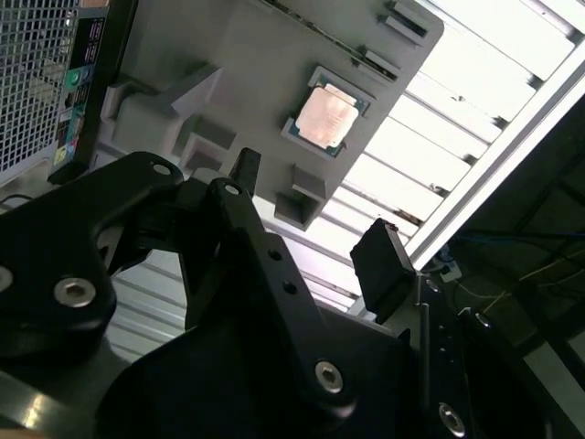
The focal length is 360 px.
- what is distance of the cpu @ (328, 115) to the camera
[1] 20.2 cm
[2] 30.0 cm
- [2] 30.0 cm
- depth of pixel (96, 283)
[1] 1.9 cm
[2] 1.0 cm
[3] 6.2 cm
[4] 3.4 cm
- [3] 6.2 cm
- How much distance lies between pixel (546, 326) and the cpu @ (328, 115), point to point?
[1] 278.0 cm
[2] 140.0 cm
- [2] 140.0 cm
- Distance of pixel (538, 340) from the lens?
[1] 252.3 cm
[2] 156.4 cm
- [2] 156.4 cm
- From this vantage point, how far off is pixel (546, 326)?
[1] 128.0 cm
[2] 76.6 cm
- [1] 128.0 cm
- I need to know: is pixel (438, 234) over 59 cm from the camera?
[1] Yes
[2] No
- [2] No
